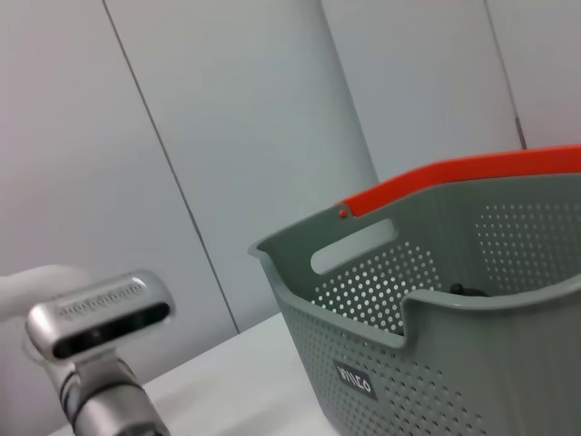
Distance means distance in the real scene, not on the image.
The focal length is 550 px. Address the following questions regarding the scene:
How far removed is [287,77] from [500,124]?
0.41 meters

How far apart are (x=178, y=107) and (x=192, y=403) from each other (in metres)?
0.45

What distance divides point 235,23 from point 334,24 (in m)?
0.16

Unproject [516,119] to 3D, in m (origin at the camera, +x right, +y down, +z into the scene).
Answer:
(0.237, -0.108, 0.597)

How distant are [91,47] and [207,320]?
0.46 meters

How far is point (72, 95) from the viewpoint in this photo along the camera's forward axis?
2.671 feet

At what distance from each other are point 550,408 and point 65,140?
0.75 meters

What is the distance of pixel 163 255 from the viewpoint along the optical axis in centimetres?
88.4

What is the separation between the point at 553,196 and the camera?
508 mm

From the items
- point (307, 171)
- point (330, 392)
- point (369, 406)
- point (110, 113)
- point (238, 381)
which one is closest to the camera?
point (369, 406)

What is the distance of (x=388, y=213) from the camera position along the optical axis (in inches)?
24.64

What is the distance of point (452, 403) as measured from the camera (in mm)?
312

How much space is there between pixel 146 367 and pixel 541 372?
740 mm

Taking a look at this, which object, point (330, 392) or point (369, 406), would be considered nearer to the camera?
point (369, 406)

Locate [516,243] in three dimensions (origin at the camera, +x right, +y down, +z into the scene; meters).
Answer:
(0.226, 0.024, 0.566)

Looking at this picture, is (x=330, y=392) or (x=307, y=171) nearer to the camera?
(x=330, y=392)

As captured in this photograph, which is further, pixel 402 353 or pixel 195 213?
pixel 195 213

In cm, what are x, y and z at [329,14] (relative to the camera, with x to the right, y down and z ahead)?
(5.4, -32.6, 88.0)

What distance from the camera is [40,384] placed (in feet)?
2.72

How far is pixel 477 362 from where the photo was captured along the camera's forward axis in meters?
0.28

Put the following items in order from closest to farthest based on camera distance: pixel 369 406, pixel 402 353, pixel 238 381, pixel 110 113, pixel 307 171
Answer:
pixel 402 353 → pixel 369 406 → pixel 238 381 → pixel 110 113 → pixel 307 171

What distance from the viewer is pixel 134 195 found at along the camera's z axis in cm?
85.8

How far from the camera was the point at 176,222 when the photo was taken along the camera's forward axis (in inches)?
34.91
